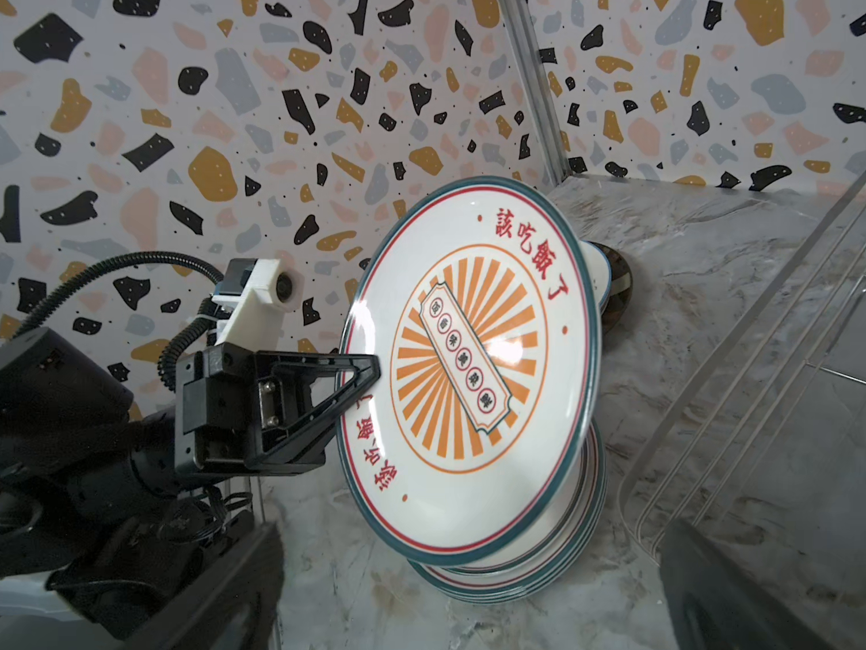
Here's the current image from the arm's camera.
- How far left/right must the TCP travel to sit in line with the dish rack at column 840, row 448 (mm)?
= 263 to the right
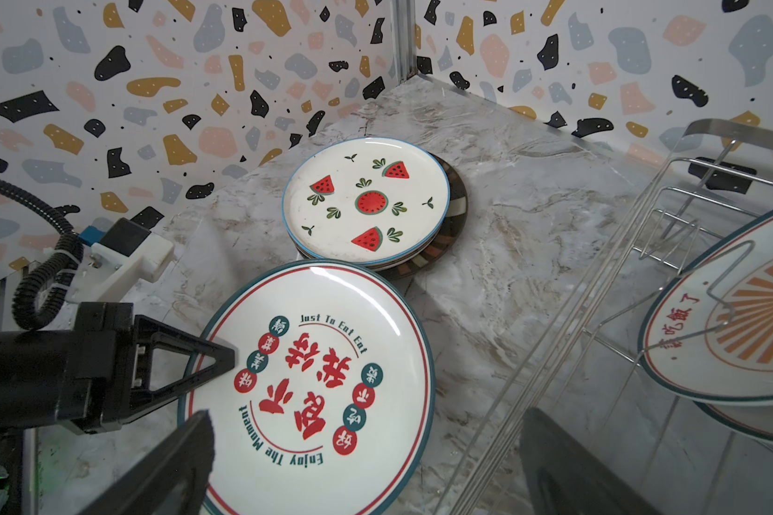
- How far left/right must the TCP travel to sit in line with the dish rack at column 712, row 477 (mm)?
= 242 to the right
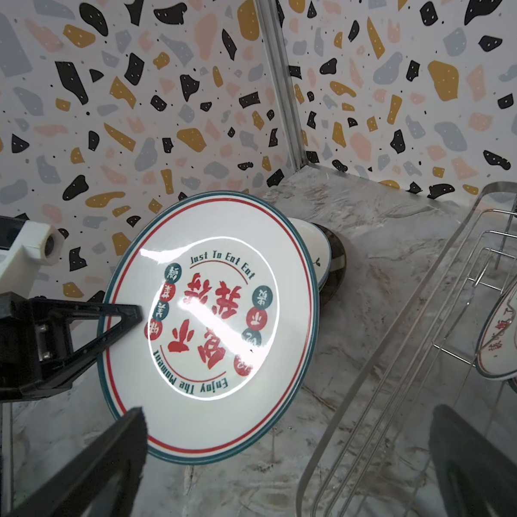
- How far left/right must the TCP travel to sit in line with the red-lettered plate at column 214, row 270 (mm)?
= 69 to the left
